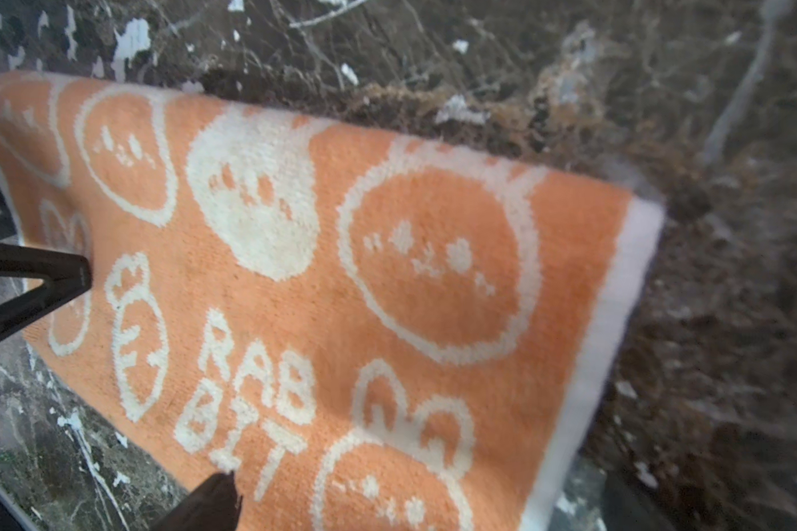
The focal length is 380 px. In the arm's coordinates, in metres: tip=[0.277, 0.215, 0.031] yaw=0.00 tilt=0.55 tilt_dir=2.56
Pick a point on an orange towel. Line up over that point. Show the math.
Orange towel: pixel (347, 322)
Going straight down, the gripper lands at: (433, 467)
Offset right in the image ≈ -0.025 m
Offset up in the image ≈ 0.036 m
Image right, in the arm's axes = (cos(yaw), sin(yaw)) = (cos(0.00), sin(0.00)) = (1.000, 0.000)
Image up, in the arm's axes = (-sin(yaw), cos(yaw)) = (0.000, 1.000)
Move = offset right × image right + offset up × image up = -0.025 × (1.000, 0.000) + 0.036 × (0.000, 1.000) = (-0.025, 0.036) m
Goal = tip + move = (0.277, 0.215) + (-0.025, 0.036) = (0.252, 0.251) m
Distance to move = √((-0.025)² + 0.036²) = 0.044 m
Already lined up (within 0.02 m)? 0.044 ≥ 0.02, so no
